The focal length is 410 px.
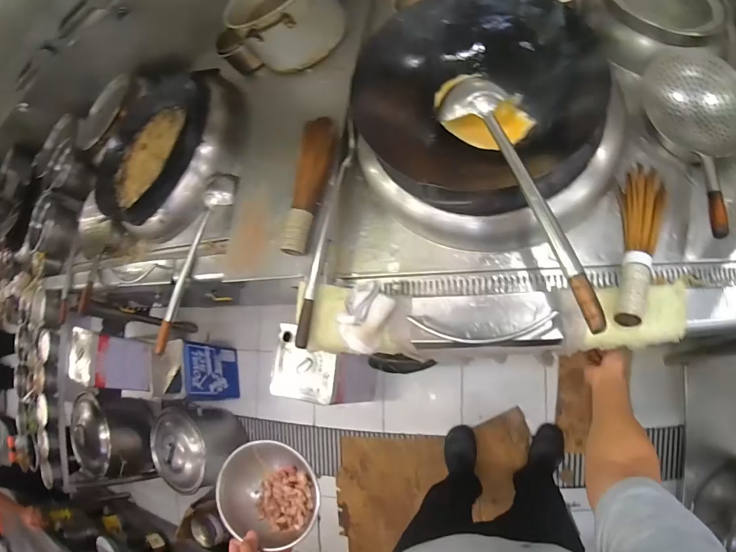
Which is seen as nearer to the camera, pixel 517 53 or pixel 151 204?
pixel 517 53

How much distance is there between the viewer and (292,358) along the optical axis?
4.333 ft

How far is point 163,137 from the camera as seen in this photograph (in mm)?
1075

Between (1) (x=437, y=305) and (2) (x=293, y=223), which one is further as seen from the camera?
(2) (x=293, y=223)

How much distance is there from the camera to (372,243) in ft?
2.756

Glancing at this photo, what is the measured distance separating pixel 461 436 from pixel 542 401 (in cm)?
33.1

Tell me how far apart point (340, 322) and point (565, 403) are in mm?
1013

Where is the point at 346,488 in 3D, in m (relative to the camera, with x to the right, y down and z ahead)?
(-0.126, 0.898, 1.577)

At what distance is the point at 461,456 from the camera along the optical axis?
4.480 feet

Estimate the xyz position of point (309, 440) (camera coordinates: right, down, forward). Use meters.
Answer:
(-0.284, 0.721, 1.703)

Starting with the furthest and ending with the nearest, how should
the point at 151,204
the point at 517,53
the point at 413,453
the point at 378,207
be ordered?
the point at 413,453
the point at 151,204
the point at 378,207
the point at 517,53

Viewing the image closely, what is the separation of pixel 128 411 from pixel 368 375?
156.1cm

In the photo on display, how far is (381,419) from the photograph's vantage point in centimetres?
156.9

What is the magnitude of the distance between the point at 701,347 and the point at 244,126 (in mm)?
1477

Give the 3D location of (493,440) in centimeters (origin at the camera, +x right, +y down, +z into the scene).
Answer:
(43.3, 59.9, 133.5)

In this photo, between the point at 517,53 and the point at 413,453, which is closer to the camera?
the point at 517,53

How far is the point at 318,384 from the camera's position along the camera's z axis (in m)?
1.301

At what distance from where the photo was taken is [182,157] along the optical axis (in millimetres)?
1054

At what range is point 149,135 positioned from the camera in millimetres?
1142

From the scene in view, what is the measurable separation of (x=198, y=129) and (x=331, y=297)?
68.0 cm

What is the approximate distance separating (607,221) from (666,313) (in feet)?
0.694

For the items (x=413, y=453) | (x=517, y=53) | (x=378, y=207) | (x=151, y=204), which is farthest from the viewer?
(x=413, y=453)

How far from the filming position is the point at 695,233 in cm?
58.7
